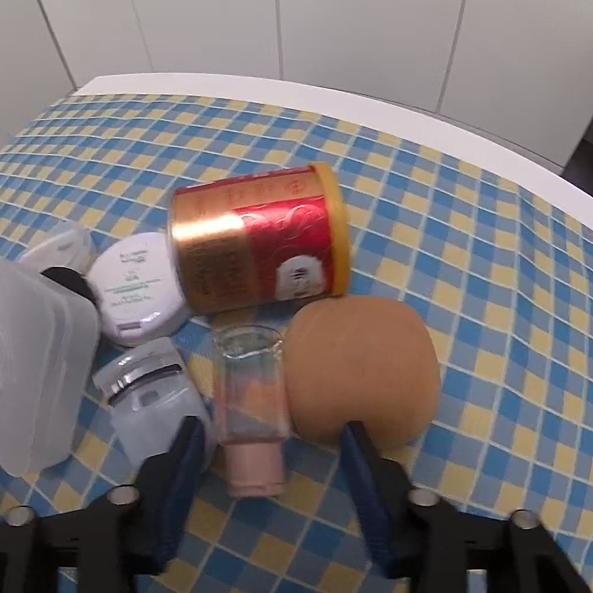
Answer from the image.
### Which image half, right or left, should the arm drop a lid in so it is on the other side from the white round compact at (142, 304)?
right

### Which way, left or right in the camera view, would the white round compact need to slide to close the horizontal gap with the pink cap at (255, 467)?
right

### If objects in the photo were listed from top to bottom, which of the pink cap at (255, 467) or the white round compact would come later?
the pink cap

